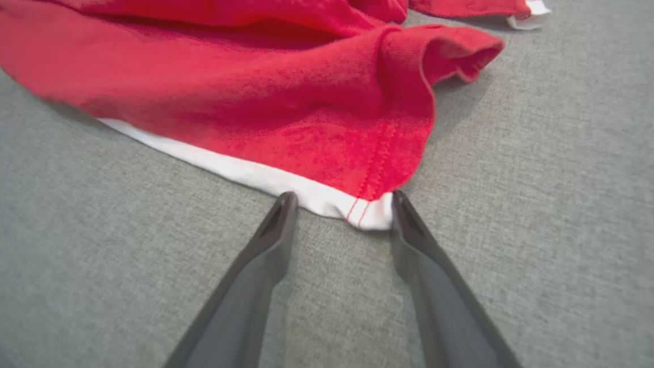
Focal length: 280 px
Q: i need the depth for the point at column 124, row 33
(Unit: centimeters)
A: Approx. 15.9 cm
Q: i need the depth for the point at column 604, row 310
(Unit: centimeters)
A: Approx. 8.0 cm
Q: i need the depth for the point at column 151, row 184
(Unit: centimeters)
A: Approx. 12.4 cm
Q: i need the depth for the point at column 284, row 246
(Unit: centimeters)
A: Approx. 8.6 cm
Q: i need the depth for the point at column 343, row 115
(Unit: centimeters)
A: Approx. 11.6 cm
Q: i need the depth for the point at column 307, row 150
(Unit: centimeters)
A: Approx. 11.6 cm
